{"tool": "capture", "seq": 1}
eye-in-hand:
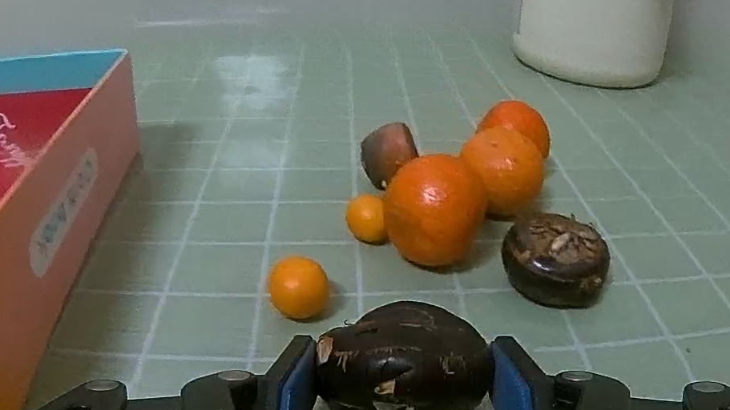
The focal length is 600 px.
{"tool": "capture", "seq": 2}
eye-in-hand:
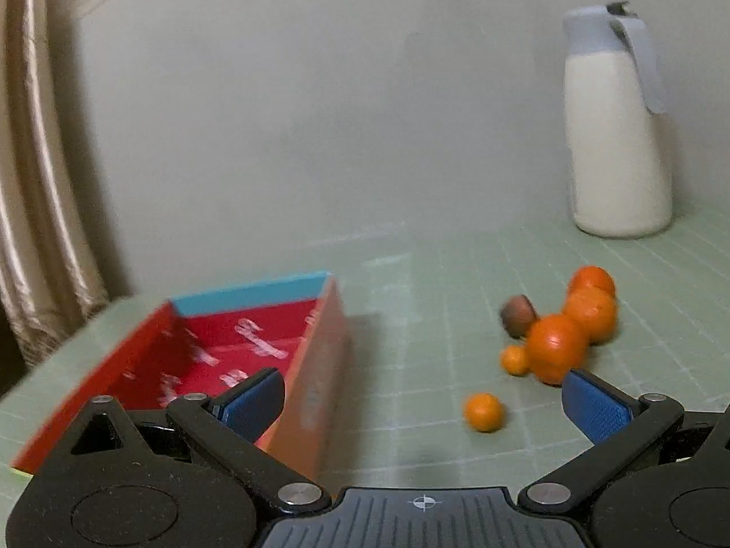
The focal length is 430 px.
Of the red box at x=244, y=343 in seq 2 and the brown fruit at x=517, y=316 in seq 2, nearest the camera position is the brown fruit.
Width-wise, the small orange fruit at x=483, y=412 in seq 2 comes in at 0.023 m.
